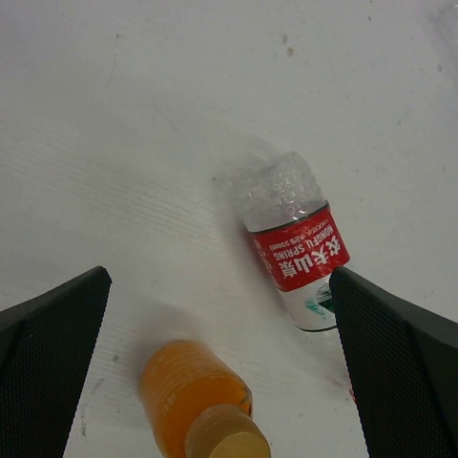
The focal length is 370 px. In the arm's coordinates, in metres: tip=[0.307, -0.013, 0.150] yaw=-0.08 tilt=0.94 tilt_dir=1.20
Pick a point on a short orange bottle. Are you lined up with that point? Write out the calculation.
Short orange bottle: pixel (196, 391)
Going straight down, the gripper lands at: (152, 270)
Gap right in the image ≈ 0.013 m
Gap up in the image ≈ -0.065 m
Image right, in the arm's axes = (cos(yaw), sin(yaw)) = (cos(-0.08), sin(-0.08)) = (0.997, -0.080)
Image up, in the arm's axes = (-sin(yaw), cos(yaw)) = (0.080, 0.997)
Move = gap right · image right + gap up · image up = 0.013 · (0.997, -0.080) + (-0.065) · (0.080, 0.997) = (0.008, -0.066) m
Goal = tip + move = (0.307, -0.013) + (0.008, -0.066) = (0.315, -0.079) m
Length of the move = √(0.008² + (-0.066)²) = 0.066 m
Lined up (within 0.02 m)? 0.066 ≥ 0.02, so no
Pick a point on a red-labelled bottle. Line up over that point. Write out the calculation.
Red-labelled bottle: pixel (296, 243)
Going straight down, the gripper lands at: (152, 270)
Gap right in the image ≈ 0.089 m
Gap up in the image ≈ 0.021 m
Image right, in the arm's axes = (cos(yaw), sin(yaw)) = (cos(-0.08), sin(-0.08)) = (0.997, -0.080)
Image up, in the arm's axes = (-sin(yaw), cos(yaw)) = (0.080, 0.997)
Move = gap right · image right + gap up · image up = 0.089 · (0.997, -0.080) + 0.021 · (0.080, 0.997) = (0.090, 0.014) m
Goal = tip + move = (0.307, -0.013) + (0.090, 0.014) = (0.397, 0.001) m
Length of the move = √(0.090² + 0.014²) = 0.091 m
Lined up before the move (within 0.02 m)? 0.091 ≥ 0.02, so no
